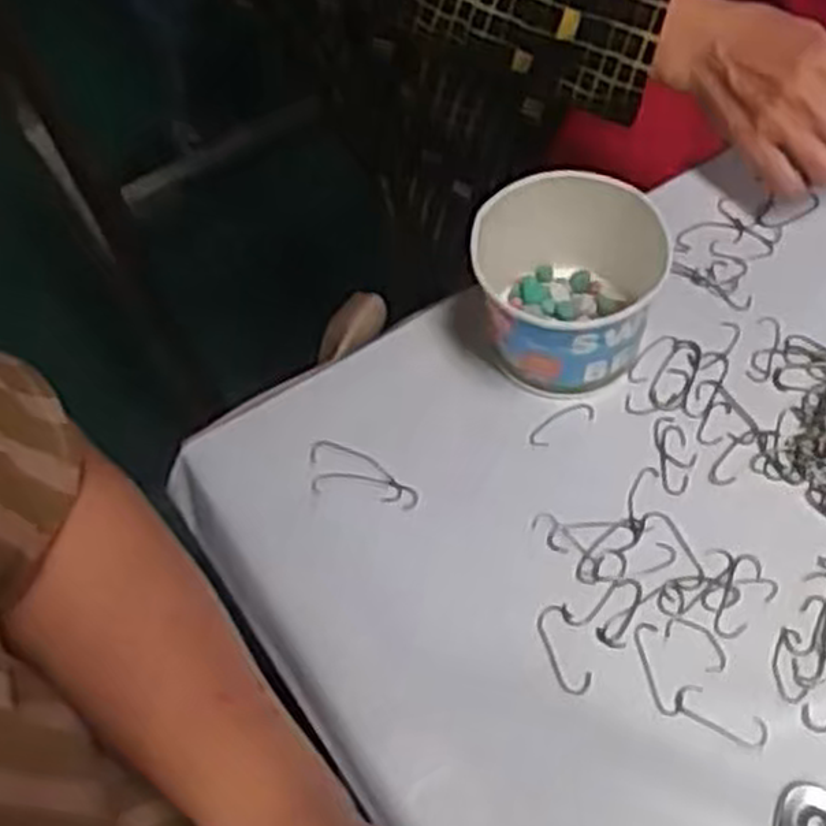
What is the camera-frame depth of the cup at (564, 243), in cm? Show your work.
Edge pixels: (569, 170), (569, 393)
Real span parallel to the image plane ≈ 11.4 cm
Span in the image = 393 − 170 = 223 px
Focal length ≈ 1050 px
Depth = focal length × real span ÷ span in the image = 1050 × 11.4 ÷ 223 = 53.7 cm
